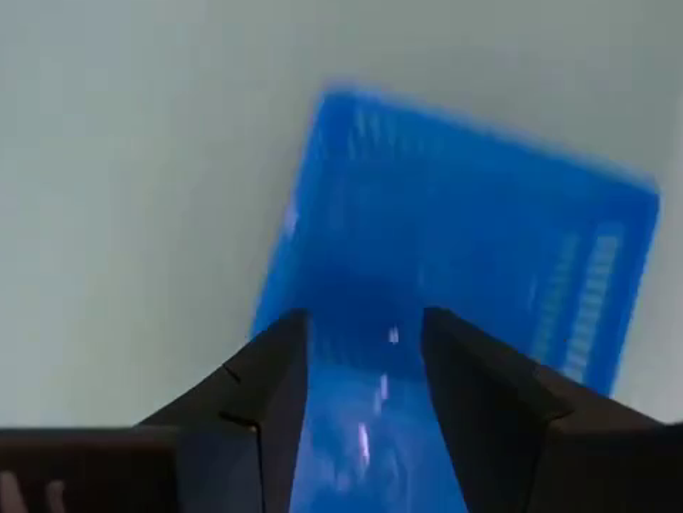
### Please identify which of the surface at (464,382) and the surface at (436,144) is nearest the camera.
The surface at (464,382)

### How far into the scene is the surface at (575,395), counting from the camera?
6.4 cm

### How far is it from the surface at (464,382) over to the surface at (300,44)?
21.0 cm

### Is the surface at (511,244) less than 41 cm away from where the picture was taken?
Yes

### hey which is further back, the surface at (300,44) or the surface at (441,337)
The surface at (300,44)

